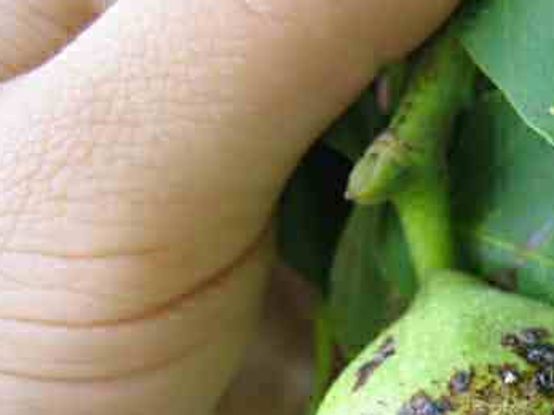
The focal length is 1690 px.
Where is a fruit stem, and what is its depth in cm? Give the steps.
Pixel: (420, 155)
Opposite edges: (420, 280), (449, 27)
Size in pixels = √((449 − 420)² + (280 − 27)²) = 255 px
Physical size ≈ 2.9 cm
Distance = focal length × physical size / size in pixels = 1690 × 2.9 / 255 = 19.2 cm
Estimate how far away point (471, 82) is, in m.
0.198
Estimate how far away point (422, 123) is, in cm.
19.1
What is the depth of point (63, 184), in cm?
20.1
